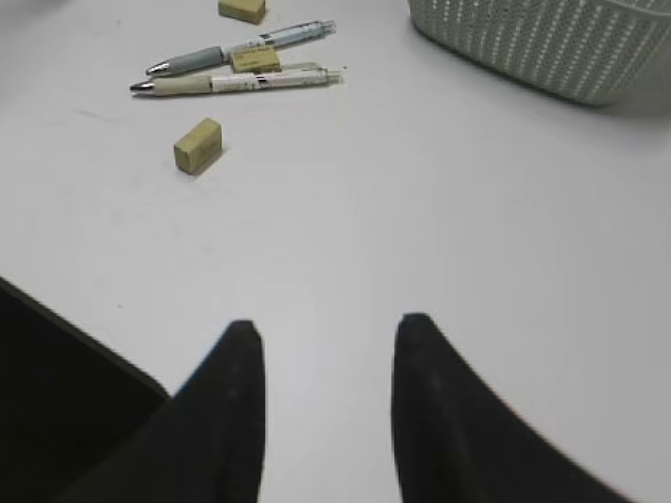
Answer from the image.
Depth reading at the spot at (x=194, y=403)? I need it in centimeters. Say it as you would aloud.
nine centimetres
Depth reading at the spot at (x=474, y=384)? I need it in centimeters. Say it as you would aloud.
ten centimetres
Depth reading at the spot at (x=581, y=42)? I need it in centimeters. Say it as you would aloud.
forty-six centimetres
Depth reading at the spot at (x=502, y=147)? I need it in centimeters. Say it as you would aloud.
forty-eight centimetres
